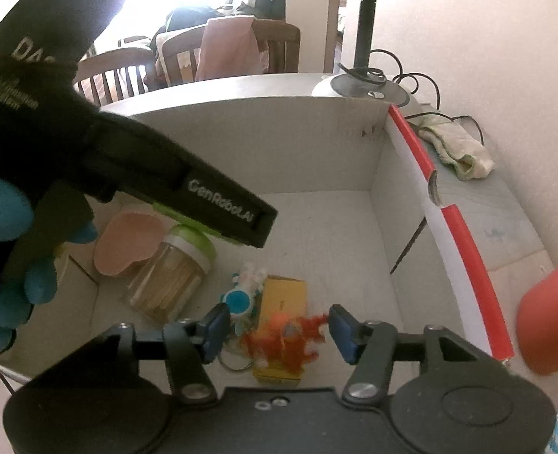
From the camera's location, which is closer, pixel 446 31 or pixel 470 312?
pixel 470 312

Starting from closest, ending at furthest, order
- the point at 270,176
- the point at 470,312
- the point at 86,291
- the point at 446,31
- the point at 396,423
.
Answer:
the point at 396,423, the point at 470,312, the point at 86,291, the point at 270,176, the point at 446,31

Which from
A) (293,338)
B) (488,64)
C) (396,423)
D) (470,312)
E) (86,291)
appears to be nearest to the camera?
(396,423)

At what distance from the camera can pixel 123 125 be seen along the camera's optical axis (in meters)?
0.08

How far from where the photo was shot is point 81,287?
0.19 metres

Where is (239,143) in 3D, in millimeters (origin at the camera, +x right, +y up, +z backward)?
(-34, 72, -232)

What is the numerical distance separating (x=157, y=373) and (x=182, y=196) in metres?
0.15

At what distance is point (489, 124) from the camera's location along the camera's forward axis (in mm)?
359

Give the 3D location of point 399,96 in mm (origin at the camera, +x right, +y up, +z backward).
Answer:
(179, 198, -366)

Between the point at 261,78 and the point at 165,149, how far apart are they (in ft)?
1.48

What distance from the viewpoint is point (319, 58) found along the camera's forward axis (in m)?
1.75

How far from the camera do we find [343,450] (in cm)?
3.8

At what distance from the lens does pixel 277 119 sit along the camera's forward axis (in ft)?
0.71

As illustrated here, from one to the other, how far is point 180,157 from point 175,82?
899 millimetres

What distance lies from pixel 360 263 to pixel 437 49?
0.51 m

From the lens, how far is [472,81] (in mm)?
368

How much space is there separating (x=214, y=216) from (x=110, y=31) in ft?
16.27

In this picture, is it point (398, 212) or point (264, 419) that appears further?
point (398, 212)

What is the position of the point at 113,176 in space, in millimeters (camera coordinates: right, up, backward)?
(-54, 17, -81)

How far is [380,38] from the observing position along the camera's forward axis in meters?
0.61

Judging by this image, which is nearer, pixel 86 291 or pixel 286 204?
pixel 86 291

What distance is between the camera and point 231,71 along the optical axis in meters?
0.82

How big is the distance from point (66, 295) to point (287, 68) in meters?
0.91
